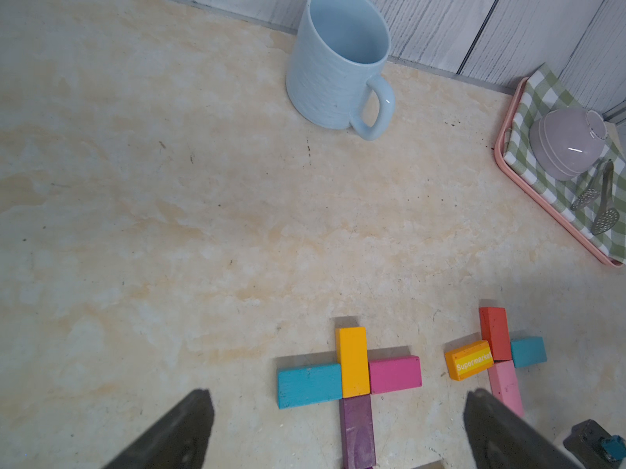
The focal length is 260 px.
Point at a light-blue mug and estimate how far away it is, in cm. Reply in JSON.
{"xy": [333, 100], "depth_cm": 28.6}
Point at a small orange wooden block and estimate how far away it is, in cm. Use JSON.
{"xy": [469, 358], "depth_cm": 30.1}
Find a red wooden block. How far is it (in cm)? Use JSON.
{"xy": [495, 331], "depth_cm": 32.3}
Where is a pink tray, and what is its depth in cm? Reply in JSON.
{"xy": [607, 261], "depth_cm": 43.5}
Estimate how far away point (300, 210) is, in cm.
29.0
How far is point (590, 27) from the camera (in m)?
0.412
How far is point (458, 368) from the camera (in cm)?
29.5
